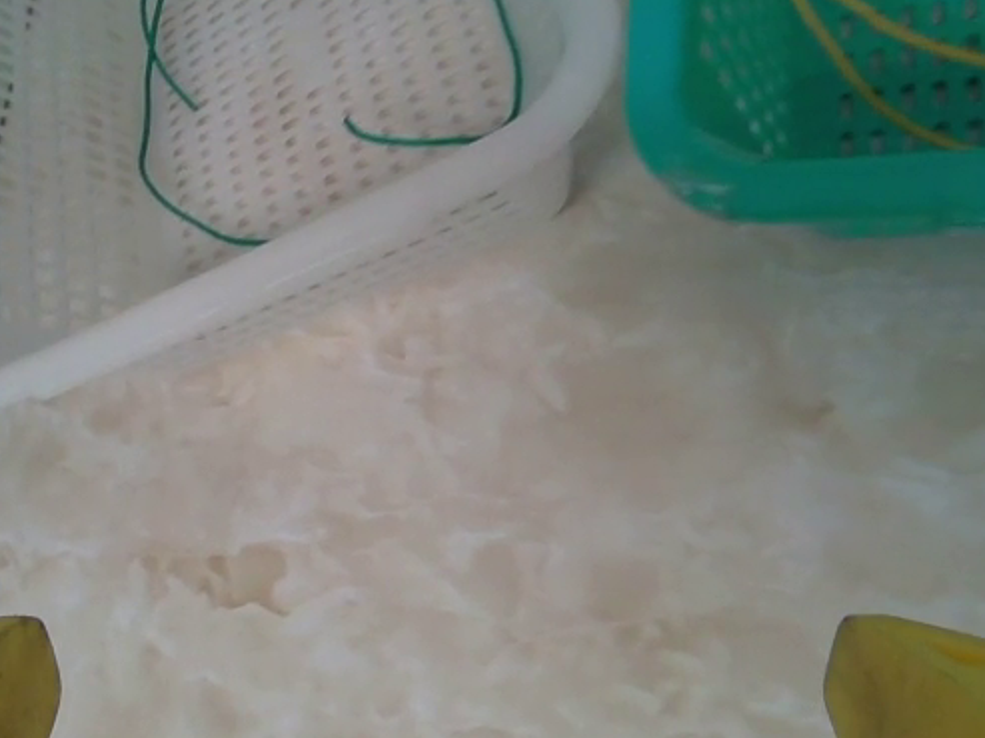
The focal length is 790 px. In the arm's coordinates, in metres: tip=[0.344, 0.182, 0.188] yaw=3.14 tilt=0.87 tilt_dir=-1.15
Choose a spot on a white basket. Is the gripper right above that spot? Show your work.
White basket: pixel (198, 299)
Where the gripper would land: (684, 629)
Offset right in the image ~ -0.107 m
Offset up in the image ~ 0.090 m
Image right, in the arm's axes = (cos(yaw), sin(yaw)) = (cos(3.14), sin(3.14)) = (-1.000, 0.002)
Image up, in the arm's axes = (-sin(yaw), cos(yaw)) = (-0.002, -1.000)
Move = offset right * image right + offset up * image up = -0.107 * (-1.000, 0.002) + 0.090 * (-0.002, -1.000) = (0.107, -0.090) m
Goal = tip + move = (0.344, 0.182) + (0.107, -0.090) = (0.451, 0.092) m
Distance to move = sqrt(0.107**2 + (-0.090)**2) = 0.140 m
Lined up (within 0.02 m)? 0.140 >= 0.02, so no
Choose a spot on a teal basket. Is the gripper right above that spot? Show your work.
Teal basket: pixel (838, 191)
Where the gripper would land: (684, 629)
Offset right in the image ~ 0.055 m
Offset up in the image ~ 0.085 m
Image right, in the arm's axes = (cos(yaw), sin(yaw)) = (cos(3.14), sin(3.14)) = (-1.000, 0.002)
Image up, in the arm's axes = (-sin(yaw), cos(yaw)) = (-0.002, -1.000)
Move = offset right * image right + offset up * image up = 0.055 * (-1.000, 0.002) + 0.085 * (-0.002, -1.000) = (-0.055, -0.085) m
Goal = tip + move = (0.344, 0.182) + (-0.055, -0.085) = (0.289, 0.097) m
Distance to move = sqrt((-0.055)**2 + (-0.085)**2) = 0.101 m
Lined up (within 0.02 m)? 0.101 >= 0.02, so no
